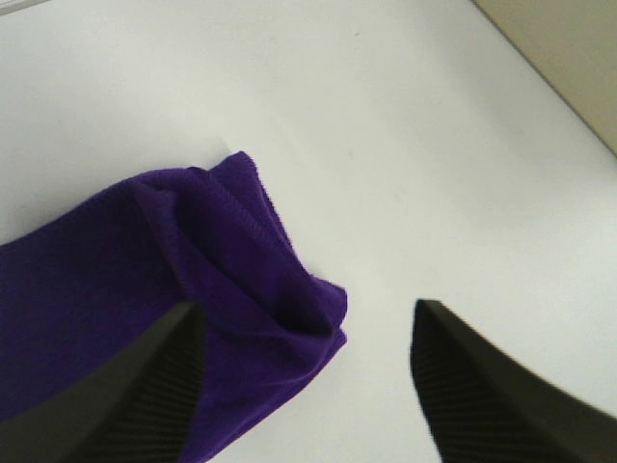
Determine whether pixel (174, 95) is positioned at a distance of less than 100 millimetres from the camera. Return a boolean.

False

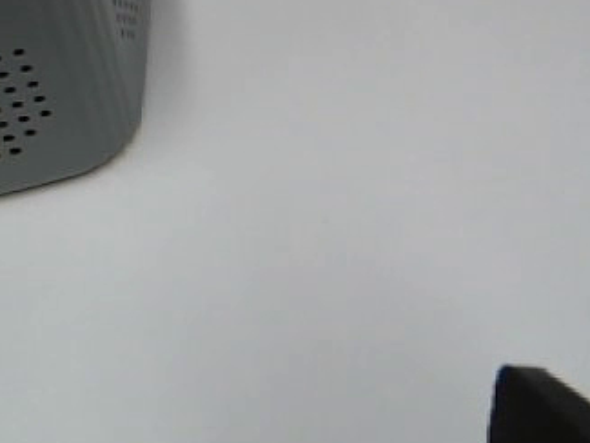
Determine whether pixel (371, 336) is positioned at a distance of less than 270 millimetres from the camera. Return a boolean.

False

